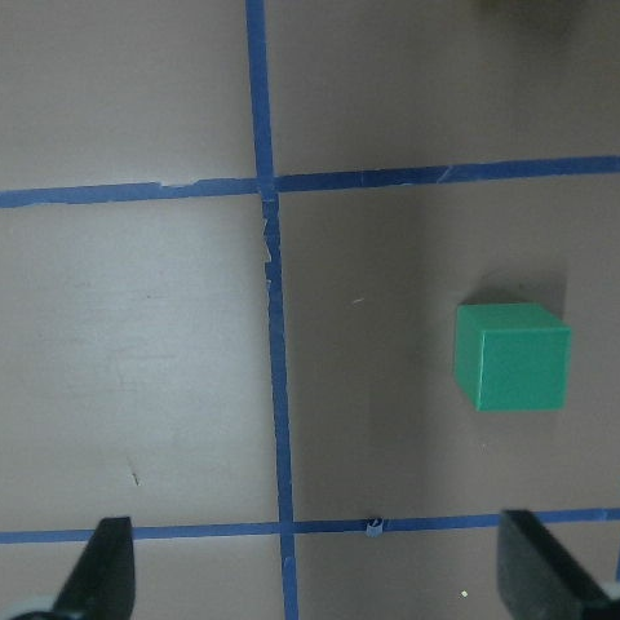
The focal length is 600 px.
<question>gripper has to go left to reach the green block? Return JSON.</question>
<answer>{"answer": false}</answer>
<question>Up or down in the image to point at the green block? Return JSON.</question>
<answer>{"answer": "up"}</answer>
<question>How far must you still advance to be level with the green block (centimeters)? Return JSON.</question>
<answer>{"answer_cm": 17.2}</answer>
